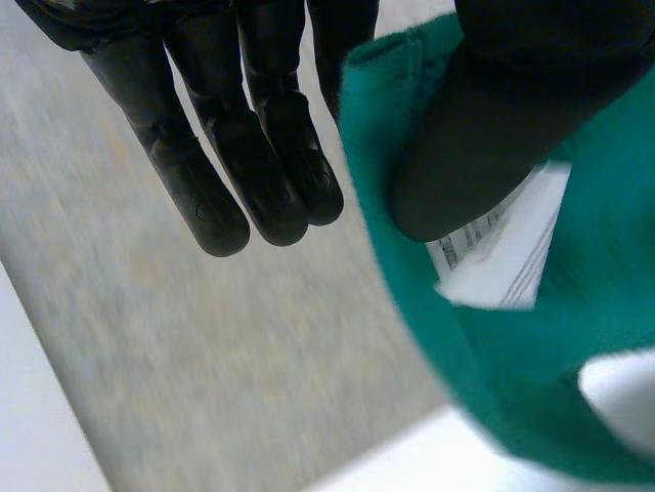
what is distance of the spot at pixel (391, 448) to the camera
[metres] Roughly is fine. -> 0.59 metres.
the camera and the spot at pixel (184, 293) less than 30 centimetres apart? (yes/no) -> No.
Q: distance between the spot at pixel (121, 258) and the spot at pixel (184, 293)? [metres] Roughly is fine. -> 0.11 metres.
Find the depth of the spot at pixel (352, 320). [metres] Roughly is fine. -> 0.63 metres.
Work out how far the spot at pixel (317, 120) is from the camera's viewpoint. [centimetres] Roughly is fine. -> 65 centimetres.
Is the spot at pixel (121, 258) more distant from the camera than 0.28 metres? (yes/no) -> Yes.
